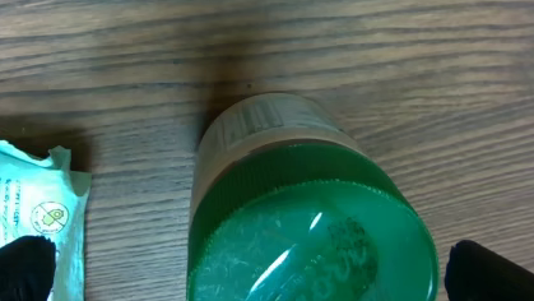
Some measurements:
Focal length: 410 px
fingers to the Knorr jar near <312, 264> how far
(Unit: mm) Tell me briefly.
From the fingertips, the distance to the Knorr jar near <312, 264> comes to 19 millimeters.
